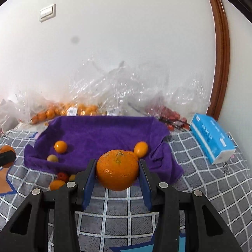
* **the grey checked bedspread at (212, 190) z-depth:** 180 millimeters.
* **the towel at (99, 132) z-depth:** 357 millimeters.
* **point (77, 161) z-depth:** 258 millimeters.
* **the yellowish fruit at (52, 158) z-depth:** 231 millimeters.
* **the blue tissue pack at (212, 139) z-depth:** 251 millimeters.
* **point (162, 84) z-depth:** 312 millimeters.
